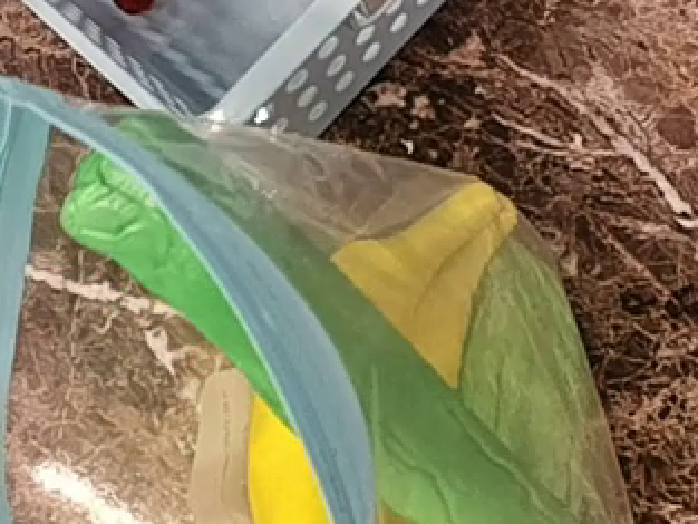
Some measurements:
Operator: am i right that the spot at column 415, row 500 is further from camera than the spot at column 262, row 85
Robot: No.
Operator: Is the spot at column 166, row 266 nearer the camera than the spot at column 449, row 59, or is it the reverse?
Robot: The spot at column 166, row 266.
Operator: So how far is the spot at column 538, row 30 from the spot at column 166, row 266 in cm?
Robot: 19.3 cm.
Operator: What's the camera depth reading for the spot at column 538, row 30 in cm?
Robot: 28.0 cm.
